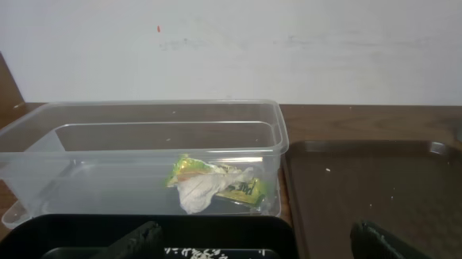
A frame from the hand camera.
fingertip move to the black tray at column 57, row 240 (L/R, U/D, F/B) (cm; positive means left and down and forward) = 21, 14, 13
